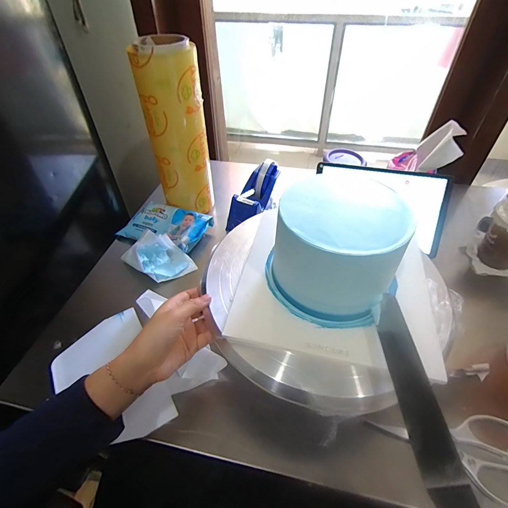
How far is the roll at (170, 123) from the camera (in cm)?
57.1
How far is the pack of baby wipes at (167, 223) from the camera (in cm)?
60.7
